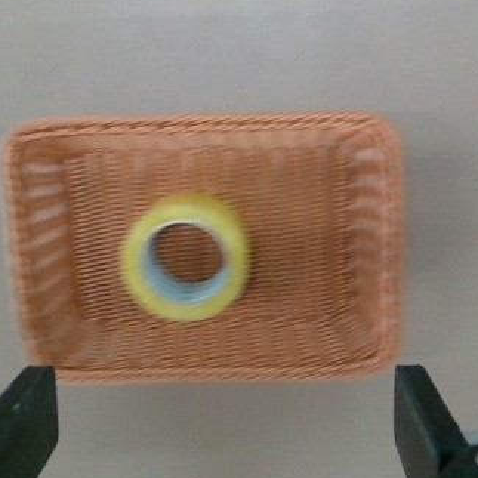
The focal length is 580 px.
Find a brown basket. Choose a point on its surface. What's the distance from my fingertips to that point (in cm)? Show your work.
Where the fingertips would meet: pixel (227, 378), depth ~ 16.4 cm
Brown basket: pixel (312, 181), depth ~ 54.9 cm
Forward = object depth - fingertip depth = 54.9 - 16.4 = 38.5 cm
Right of the fingertips ~ 5.7 cm
Down from the fingertips ~ -4.4 cm
Total distance = sqrt(forward**2 + right**2 + down**2) = sqrt(38.5**2 + 5.7**2 + (-4.4)**2) = 39.2 cm
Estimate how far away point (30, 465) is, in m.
0.134
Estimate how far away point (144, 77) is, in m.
0.540
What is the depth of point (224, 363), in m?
0.517
